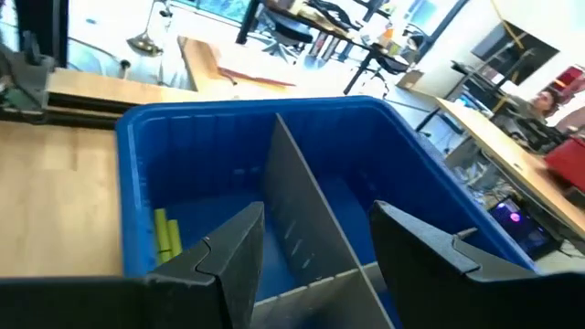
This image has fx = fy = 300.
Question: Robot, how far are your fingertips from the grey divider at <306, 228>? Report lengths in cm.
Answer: 31.3

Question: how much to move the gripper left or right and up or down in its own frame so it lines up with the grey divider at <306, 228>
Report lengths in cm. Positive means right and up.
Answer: 0.8, -17.4

